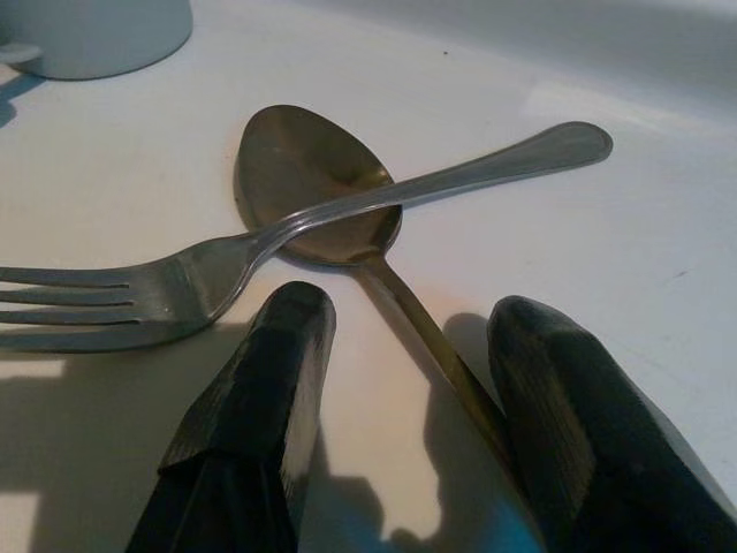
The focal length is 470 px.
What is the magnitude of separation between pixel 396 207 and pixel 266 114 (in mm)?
57

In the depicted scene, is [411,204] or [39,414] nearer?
[39,414]

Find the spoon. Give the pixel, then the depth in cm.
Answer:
[347, 224], 13.2 cm

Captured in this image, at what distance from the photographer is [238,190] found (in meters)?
0.139

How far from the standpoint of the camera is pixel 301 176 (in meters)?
0.140

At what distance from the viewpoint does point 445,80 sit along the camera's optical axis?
0.569 feet

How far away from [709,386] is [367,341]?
8.0 centimetres

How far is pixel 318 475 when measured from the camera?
93mm

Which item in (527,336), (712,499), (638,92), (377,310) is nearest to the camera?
(712,499)

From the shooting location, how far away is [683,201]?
14.2 centimetres

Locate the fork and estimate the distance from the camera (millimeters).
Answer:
(232, 260), 123 millimeters

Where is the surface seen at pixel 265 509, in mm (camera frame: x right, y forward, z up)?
(-14, 60, -30)

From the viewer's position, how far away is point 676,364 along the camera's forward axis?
0.110 metres

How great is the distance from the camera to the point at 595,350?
7.3cm

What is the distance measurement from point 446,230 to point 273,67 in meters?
0.100

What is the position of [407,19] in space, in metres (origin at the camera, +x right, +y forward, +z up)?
(0.014, 0.194, 0.108)

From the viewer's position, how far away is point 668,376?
0.356 ft

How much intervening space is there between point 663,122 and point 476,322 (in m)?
0.112

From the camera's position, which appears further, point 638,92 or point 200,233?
point 638,92
